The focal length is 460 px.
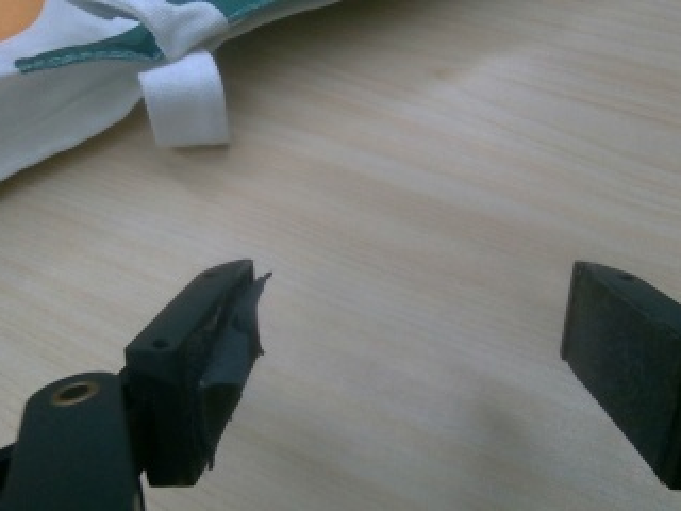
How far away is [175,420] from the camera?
6.9cm

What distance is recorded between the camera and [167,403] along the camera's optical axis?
69 millimetres

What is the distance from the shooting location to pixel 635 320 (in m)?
0.075

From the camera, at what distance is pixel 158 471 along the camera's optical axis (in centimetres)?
7.1

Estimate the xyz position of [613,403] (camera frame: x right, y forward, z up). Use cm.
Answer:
(5.0, 8.2, -2.7)

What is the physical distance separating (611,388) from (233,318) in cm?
7.2

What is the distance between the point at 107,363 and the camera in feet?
0.549

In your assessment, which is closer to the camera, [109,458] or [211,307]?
[109,458]

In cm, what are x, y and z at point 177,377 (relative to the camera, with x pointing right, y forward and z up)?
(-2.3, 6.8, -1.8)

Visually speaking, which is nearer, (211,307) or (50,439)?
(50,439)

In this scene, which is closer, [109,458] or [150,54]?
[109,458]

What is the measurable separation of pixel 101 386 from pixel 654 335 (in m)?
0.084

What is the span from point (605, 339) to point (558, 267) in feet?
0.326

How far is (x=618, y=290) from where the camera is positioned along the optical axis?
3.18 inches

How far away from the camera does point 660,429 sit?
0.070 m

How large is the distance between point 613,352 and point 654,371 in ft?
0.034

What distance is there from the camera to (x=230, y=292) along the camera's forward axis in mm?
87
